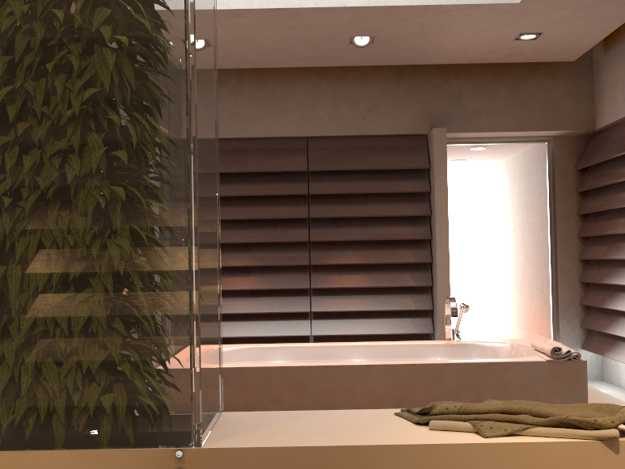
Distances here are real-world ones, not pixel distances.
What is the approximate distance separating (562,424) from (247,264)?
14.3 ft

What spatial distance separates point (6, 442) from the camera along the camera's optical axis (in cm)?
147

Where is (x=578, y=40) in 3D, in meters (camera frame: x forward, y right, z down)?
(5.07, 1.87, -1.37)

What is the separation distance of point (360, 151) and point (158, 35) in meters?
4.42

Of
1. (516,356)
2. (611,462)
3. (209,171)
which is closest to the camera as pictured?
(611,462)

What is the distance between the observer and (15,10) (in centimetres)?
150

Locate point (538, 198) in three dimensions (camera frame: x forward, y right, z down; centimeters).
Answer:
(612, 193, -31)

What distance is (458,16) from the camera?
4.52 metres

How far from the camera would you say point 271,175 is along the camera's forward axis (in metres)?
5.86

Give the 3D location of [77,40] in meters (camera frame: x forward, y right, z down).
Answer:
(1.50, -0.49, -0.41)

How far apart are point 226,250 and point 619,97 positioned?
3238 mm

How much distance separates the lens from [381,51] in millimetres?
5248

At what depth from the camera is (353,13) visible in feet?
14.5

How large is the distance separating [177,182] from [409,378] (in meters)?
2.12

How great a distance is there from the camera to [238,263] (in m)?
5.75

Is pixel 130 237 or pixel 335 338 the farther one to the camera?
pixel 335 338

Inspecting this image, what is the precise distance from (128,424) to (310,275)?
4461 millimetres

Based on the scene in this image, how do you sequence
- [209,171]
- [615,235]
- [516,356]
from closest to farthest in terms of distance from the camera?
[209,171] < [516,356] < [615,235]

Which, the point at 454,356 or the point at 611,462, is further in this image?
the point at 454,356

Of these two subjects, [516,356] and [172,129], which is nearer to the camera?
[172,129]

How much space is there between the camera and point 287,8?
431cm

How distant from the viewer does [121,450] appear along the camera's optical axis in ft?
4.83

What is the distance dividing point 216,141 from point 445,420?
2.83 ft
